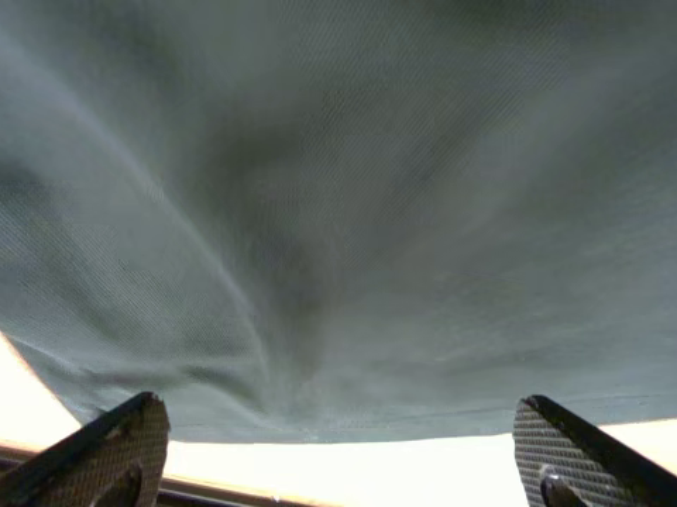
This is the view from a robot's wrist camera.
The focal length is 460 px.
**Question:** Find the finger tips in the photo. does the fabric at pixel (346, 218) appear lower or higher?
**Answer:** higher

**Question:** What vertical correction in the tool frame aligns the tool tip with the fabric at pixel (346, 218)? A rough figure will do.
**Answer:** 3 cm up

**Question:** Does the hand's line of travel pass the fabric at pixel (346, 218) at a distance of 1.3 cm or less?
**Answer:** no

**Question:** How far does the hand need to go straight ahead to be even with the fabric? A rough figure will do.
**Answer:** 5 cm

